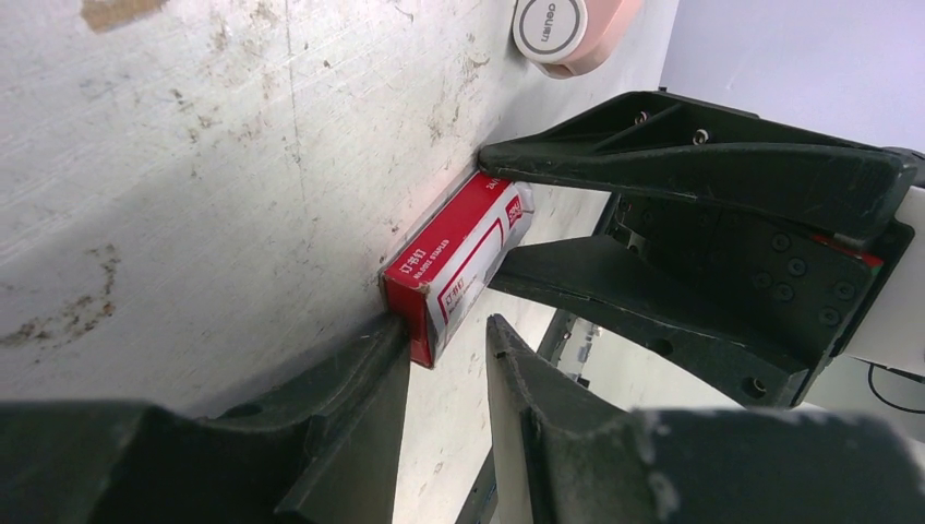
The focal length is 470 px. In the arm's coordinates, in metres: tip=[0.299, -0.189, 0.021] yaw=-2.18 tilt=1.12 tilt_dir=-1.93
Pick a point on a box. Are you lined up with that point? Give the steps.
Box: at (437, 275)
Going straight down, the gripper lands at: (443, 321)
Error right in the picture ≈ 0.000 m
Error up in the picture ≈ 0.017 m
Picture right, in the arm's axes = (cos(yaw), sin(yaw)) = (cos(-2.18), sin(-2.18)) = (-0.572, -0.820)
Picture up, in the arm's axes = (-sin(yaw), cos(yaw)) = (0.820, -0.572)
Move = error right × picture right + error up × picture up = 0.000 × (-0.572, -0.820) + 0.017 × (0.820, -0.572) = (0.014, -0.010) m
Target = tip + move = (0.299, -0.189) + (0.014, -0.010) = (0.313, -0.199) m
Length of the move = √(0.014² + (-0.010)²) = 0.017 m
Lined up (within 0.02 m)? 0.017 < 0.02, so yes
